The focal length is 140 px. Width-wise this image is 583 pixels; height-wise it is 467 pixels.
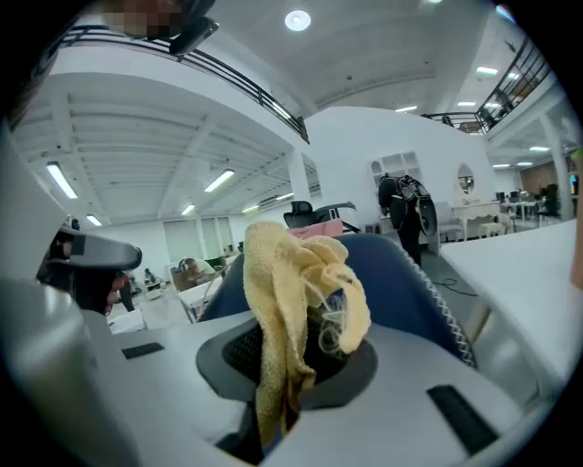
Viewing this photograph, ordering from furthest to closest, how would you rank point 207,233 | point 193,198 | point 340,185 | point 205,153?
point 207,233, point 193,198, point 340,185, point 205,153

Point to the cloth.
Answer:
(292, 293)

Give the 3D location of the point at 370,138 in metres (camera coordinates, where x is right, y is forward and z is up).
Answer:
(1.624, 2.240, 2.024)

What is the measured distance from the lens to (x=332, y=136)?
104.96 inches

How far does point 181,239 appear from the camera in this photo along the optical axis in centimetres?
439.3

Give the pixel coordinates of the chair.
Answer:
(401, 283)

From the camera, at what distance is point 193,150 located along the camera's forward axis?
63.45 inches

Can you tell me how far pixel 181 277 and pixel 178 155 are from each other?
2.678 meters

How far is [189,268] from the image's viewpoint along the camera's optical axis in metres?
2.765

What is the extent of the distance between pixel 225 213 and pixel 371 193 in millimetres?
5054

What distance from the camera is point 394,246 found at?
5.86 inches

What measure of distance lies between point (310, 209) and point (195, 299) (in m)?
1.531

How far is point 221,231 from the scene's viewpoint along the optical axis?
16.832ft

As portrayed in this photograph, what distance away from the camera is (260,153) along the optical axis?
2588 millimetres

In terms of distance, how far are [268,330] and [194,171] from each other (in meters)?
3.469

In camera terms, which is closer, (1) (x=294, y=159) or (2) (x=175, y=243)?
(1) (x=294, y=159)

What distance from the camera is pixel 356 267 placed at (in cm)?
14.6

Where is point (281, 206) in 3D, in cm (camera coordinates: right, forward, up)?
(-47.4, 591.2, 129.2)

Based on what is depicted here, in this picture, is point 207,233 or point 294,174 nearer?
point 294,174
